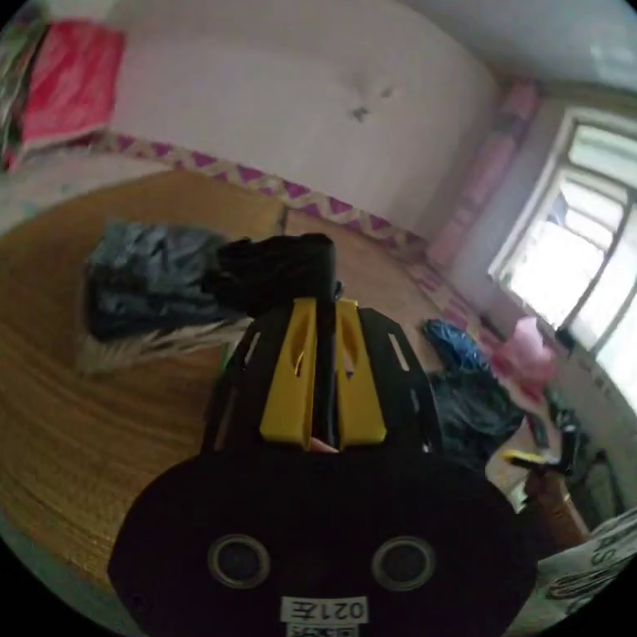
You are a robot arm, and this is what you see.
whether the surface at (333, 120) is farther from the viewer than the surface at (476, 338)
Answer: Yep
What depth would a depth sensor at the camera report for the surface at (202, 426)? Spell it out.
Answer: Thirty-eight centimetres
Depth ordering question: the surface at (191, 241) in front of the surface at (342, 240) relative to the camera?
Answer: Yep
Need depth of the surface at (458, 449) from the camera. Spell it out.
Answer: Fifty-two centimetres
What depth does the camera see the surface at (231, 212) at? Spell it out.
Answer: One hundred twenty-five centimetres
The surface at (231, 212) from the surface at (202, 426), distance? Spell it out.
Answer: One hundred twenty-three centimetres
